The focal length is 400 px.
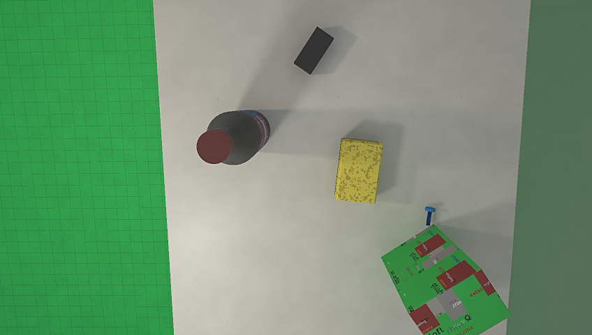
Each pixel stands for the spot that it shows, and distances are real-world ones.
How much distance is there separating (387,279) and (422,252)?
0.313 ft

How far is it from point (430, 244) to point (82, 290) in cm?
134.4

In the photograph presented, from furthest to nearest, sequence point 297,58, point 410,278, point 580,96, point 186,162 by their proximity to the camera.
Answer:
1. point 580,96
2. point 186,162
3. point 297,58
4. point 410,278

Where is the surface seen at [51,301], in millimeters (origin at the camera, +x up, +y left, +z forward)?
(-481, 880, 1450)

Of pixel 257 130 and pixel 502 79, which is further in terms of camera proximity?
pixel 502 79

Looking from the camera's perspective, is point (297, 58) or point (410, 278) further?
point (297, 58)

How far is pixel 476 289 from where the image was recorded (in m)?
0.438

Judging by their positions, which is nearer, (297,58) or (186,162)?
(297,58)

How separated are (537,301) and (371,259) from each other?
2.749 ft

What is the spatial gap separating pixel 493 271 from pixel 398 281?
7.52 inches

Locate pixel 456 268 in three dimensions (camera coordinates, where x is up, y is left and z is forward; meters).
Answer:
(-0.116, -0.184, 0.462)

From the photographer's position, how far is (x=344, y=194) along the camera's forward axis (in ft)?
1.840

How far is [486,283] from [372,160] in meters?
0.206

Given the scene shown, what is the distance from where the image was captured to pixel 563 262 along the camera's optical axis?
104.1cm

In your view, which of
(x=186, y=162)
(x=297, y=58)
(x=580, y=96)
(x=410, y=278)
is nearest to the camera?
(x=410, y=278)

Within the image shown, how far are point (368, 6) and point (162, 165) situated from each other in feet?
3.287

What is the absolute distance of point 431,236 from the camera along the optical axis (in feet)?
1.858

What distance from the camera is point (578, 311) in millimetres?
986

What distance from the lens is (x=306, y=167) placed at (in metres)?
0.590

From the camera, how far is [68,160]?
1.369 meters

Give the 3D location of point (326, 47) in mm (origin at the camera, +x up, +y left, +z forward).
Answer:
(161, -41, 543)

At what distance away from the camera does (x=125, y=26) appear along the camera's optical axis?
1.296 m

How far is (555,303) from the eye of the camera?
42.42 inches
